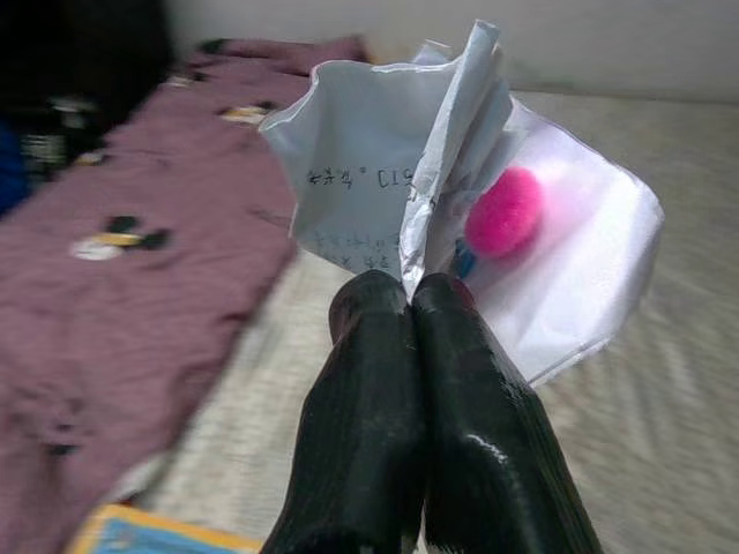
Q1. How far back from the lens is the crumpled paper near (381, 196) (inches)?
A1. 4.9 in

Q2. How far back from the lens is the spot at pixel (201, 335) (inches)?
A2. 20.7 in

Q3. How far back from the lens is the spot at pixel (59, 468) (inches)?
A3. 16.2 in

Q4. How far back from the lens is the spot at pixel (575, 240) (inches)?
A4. 4.6 in

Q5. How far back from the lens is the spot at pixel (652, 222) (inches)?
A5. 4.1 in

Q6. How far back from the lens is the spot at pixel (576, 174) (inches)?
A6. 4.7 in

